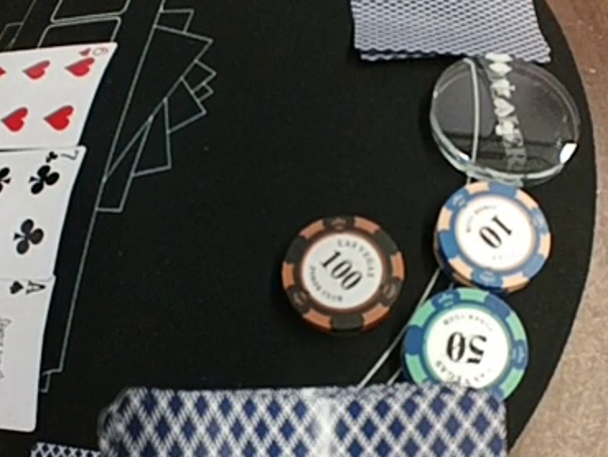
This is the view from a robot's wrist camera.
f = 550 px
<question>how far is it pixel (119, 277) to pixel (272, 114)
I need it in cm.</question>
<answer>8.8 cm.</answer>
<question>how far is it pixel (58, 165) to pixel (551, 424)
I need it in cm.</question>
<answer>21.8 cm.</answer>
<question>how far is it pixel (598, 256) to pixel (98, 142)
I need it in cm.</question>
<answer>20.7 cm.</answer>
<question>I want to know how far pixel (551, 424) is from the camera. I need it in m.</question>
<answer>0.163 m.</answer>
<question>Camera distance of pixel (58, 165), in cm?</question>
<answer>22.3 cm.</answer>
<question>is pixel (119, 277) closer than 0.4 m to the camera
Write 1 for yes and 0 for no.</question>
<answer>1</answer>
